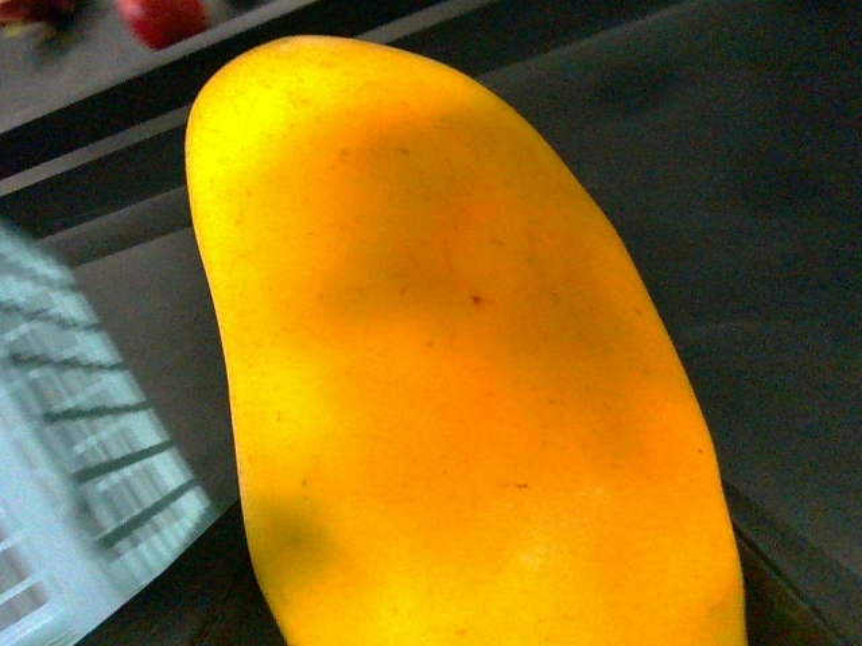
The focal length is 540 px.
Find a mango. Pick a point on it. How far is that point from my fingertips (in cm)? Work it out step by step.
Where the fingertips would meet: at (473, 449), depth ≈ 10.0 cm
Mango: at (445, 377), depth ≈ 6.2 cm
Forward = object depth - fingertip depth = 6.2 - 10.0 = -3.8 cm
Right of the fingertips ≈ -0.6 cm
Down from the fingertips ≈ -1.7 cm
Distance = √(forward² + right² + down²) = √((-3.8)² + (-0.6)² + (-1.7)²) = 4.2 cm
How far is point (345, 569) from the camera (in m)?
0.060
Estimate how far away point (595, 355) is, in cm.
6.6
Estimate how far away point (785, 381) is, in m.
0.336
